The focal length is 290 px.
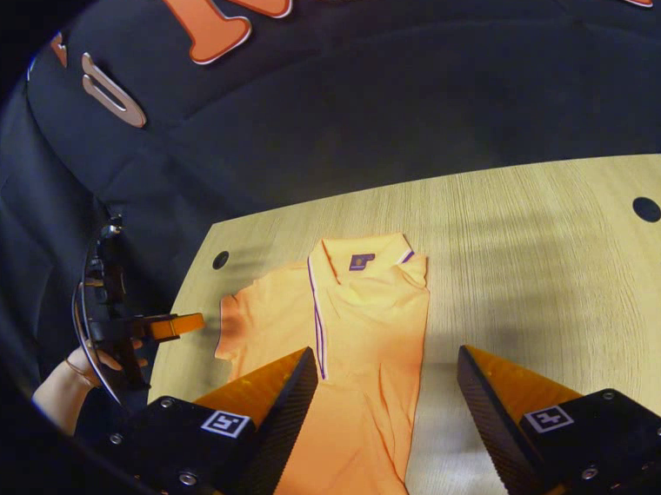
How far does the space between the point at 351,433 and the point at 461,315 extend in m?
0.198

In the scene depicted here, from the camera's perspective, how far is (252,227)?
63.1 centimetres

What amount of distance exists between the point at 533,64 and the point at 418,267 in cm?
33.7

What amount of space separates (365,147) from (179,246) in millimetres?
690

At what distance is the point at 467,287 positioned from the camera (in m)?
0.299

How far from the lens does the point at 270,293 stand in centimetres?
46.2

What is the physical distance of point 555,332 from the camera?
0.207 metres

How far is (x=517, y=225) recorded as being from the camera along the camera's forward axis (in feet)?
1.033

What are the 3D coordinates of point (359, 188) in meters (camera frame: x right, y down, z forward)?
(0.054, -0.127, 0.520)

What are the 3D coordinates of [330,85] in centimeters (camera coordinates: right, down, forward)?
(-1.0, -24.4, 31.6)

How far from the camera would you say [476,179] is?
0.406 metres

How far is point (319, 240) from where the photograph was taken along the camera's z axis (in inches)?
19.40

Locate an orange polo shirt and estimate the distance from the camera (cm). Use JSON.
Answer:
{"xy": [360, 353], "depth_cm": 30.3}

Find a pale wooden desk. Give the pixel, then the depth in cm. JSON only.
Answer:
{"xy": [569, 266], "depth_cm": 23.8}

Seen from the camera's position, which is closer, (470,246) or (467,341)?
(467,341)

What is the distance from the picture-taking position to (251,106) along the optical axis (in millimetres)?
373

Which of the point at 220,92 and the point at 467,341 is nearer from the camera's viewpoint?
the point at 467,341

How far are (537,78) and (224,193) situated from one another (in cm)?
63.7

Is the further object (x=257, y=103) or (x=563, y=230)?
(x=257, y=103)
